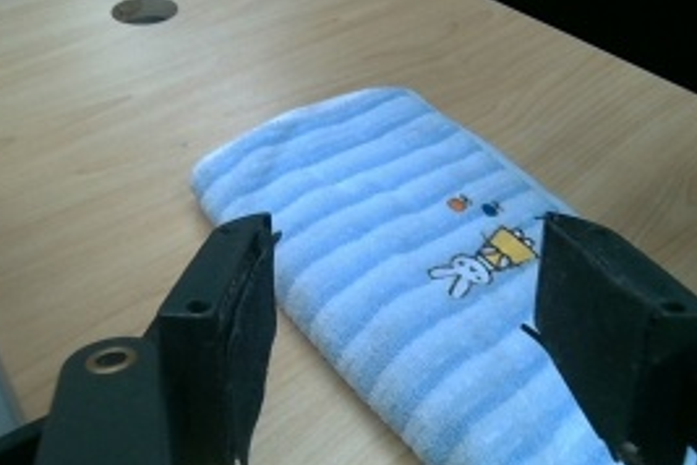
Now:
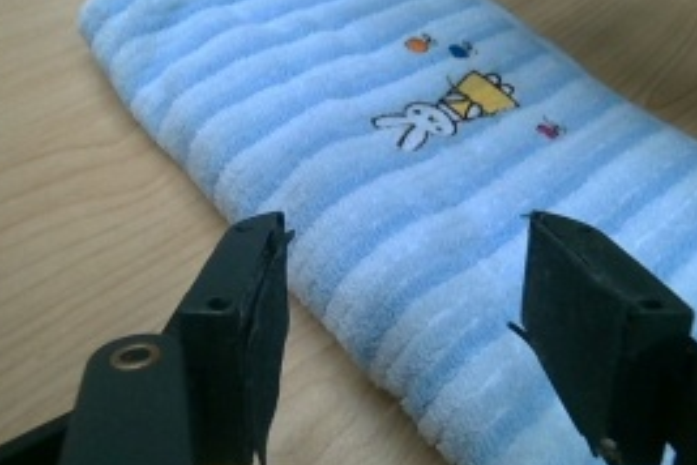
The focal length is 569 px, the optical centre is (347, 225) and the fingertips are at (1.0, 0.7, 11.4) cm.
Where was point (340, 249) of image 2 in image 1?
[415, 381]
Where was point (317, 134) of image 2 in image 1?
[389, 285]
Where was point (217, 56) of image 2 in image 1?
[305, 214]
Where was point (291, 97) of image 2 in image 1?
[365, 252]
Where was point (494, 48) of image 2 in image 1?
[517, 206]
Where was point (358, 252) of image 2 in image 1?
[429, 384]
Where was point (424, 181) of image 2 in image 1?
[472, 324]
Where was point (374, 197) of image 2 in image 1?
[437, 339]
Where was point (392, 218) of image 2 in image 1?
[452, 356]
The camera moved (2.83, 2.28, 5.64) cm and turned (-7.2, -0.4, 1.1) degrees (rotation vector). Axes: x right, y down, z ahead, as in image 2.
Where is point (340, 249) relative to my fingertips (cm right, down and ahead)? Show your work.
Same point in image 1: (415, 381)
Lens distortion: small
Corrected for the turn = (415, 381) rotated by (7.2, 0.4, -1.1) degrees = (419, 305)
Shift in x = 419 − 340 = 79 px
Pixels from centre = 419 − 347 = 72 px
Depth = (focal length × move right − pixels from centre × move ahead) / shift = (569 × 2.83 − 72 × 5.64) / 79 = (1610.27 − 406.08) / 79 = 1204.19 / 79 = 15.2 cm
Right of the camera = (x − centre x) × depth / focal length = (340 − 347) × 15.2 / 569 = -0.2 cm
Down from the camera = (y − centre y) × depth / focal length = (249 − 225) × 15.2 / 569 = 0.6 cm
From the fingertips = (right, down, depth) − fingertips = (-0.2, 0.6, 15.2) − (1.0, 0.7, 11.4) = (-1.2, -0.1, 3.8) cm
Between the fingers? no
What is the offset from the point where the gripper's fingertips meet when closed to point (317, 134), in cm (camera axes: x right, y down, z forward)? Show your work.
Same point in image 1: (389, 285)
Lens distortion: small
Corrected for the turn = (389, 285) rotated by (7.2, 0.4, -1.1) degrees = (393, 212)
Shift in y = 212 − 134 = 78 px
Pixels from centre = 212 − 225 = -13 px
Depth = (focal length × move down − pixels from centre × move ahead) / shift = (569 × 2.28 − (-13) × 5.64) / 78 = (1297.32 − (-73.32)) / 78 = 1370.64 / 78 = 17.6 cm
Right of the camera = (x − centre x) × depth / focal length = (317 − 347) × 17.6 / 569 = -0.9 cm
Down from the camera = (y − centre y) × depth / focal length = (134 − 225) × 17.6 / 569 = -2.8 cm
From the fingertips = (right, down, depth) − fingertips = (-0.9, -2.8, 17.6) − (1.0, 0.7, 11.4) = (-1.9, -3.5, 6.2) cm
Between the fingers? no
